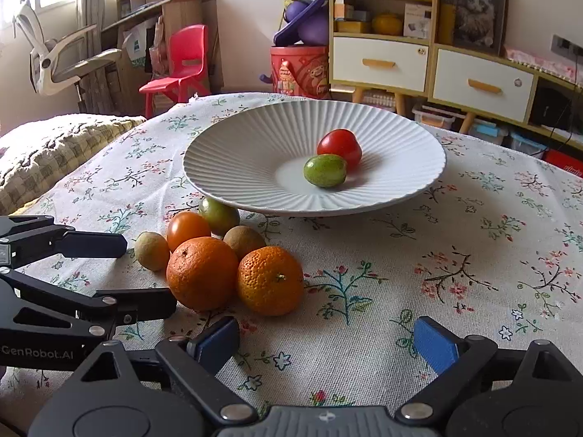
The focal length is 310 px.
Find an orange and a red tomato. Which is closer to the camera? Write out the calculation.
Orange: pixel (270, 277), depth: about 14.2 cm
Red tomato: pixel (340, 142), depth: about 24.0 cm
Compare the depths: 14.2 < 24.0
Answer: orange
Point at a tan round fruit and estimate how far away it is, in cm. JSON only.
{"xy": [151, 247], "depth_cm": 16.9}
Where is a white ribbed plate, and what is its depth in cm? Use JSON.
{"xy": [247, 162], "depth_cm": 25.0}
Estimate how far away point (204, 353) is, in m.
0.093
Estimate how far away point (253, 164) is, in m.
0.251
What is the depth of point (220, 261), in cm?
14.6
